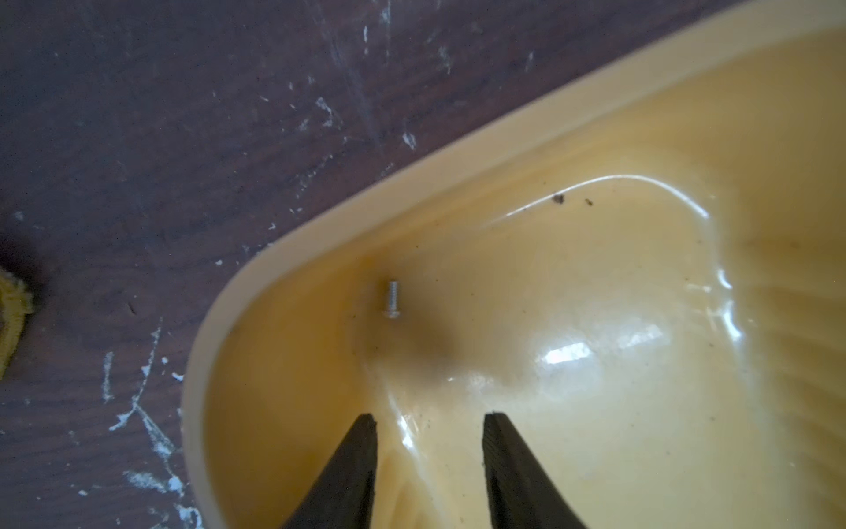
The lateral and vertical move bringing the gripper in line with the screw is 1.4 cm to the left and 1.6 cm up.
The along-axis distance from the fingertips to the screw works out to 3.6 cm.
